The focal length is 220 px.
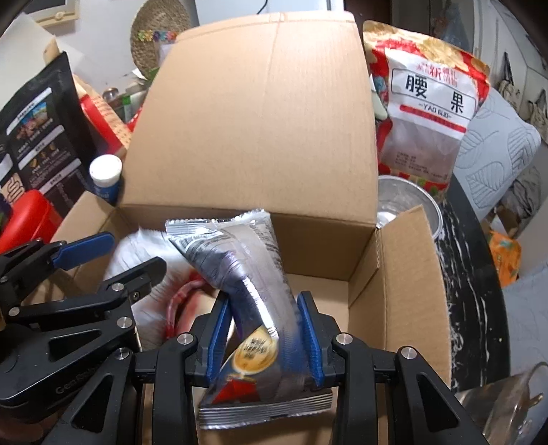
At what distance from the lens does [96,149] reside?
0.181 meters

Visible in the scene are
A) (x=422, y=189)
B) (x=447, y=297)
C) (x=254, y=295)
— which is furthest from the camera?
(x=422, y=189)

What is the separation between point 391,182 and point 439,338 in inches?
8.20

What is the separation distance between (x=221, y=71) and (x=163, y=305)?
0.215 m

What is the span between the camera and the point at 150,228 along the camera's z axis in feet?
0.630

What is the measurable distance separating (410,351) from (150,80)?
544 millimetres

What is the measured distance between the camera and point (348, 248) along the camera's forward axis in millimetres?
165

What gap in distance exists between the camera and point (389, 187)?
0.236 metres

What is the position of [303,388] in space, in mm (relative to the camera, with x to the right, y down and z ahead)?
(14, 75, 78)

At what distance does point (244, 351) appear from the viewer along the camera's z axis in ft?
0.241

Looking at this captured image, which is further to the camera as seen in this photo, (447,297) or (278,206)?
(447,297)

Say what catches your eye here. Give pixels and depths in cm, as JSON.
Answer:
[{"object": "silver snack packet", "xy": [248, 287], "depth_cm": 8.9}]

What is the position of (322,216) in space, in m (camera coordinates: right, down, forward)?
(0.033, -0.004, 0.149)

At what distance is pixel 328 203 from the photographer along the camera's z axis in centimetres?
14.8

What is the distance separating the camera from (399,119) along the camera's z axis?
0.198 m

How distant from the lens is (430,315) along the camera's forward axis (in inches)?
2.88

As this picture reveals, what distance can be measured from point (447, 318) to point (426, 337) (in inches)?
0.51

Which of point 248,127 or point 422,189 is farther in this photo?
point 422,189
